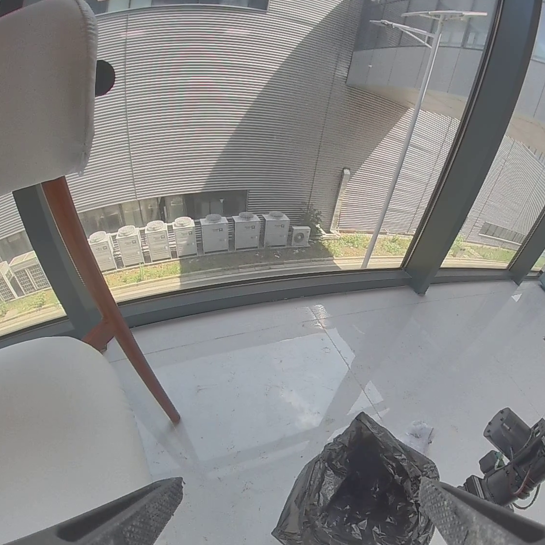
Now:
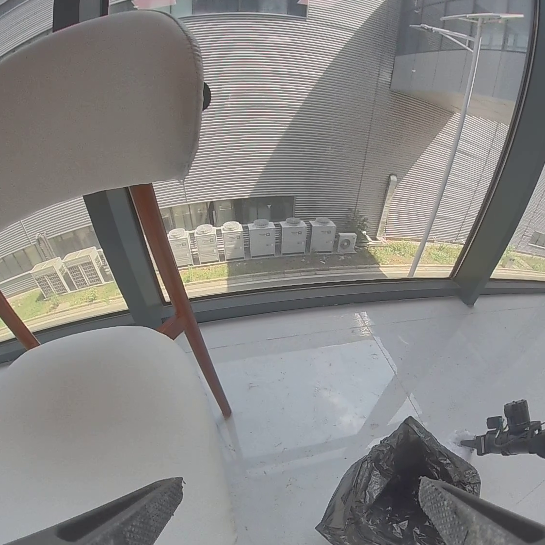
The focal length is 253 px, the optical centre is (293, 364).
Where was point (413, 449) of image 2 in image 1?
[367, 446]
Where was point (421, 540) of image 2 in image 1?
[381, 540]
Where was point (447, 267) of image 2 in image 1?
[399, 258]
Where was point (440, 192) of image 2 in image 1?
[392, 184]
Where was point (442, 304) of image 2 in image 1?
[394, 294]
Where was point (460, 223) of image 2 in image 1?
[411, 215]
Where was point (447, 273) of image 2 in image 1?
[398, 264]
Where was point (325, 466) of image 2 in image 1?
[281, 467]
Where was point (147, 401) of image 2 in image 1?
[71, 418]
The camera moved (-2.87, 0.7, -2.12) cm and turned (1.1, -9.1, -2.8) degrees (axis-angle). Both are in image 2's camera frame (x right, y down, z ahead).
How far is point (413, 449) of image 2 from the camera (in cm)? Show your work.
Same point in image 1: (367, 446)
Lens distortion: too large to triangulate
Estimated depth ≈ 41.1 cm
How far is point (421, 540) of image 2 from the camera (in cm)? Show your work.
Same point in image 1: (381, 540)
Lens distortion: too large to triangulate
Estimated depth ≈ 33.1 cm
